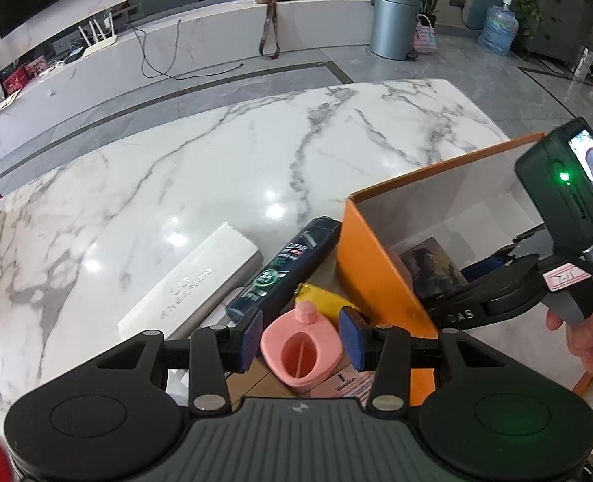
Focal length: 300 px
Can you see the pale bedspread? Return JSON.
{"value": false}
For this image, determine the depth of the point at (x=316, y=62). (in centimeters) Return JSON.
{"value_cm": 135.4}
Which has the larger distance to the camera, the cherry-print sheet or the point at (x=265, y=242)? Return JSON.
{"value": null}
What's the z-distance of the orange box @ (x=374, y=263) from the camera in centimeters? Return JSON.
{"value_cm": 19.9}
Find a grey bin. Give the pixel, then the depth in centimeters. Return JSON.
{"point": [394, 24], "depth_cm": 122.0}
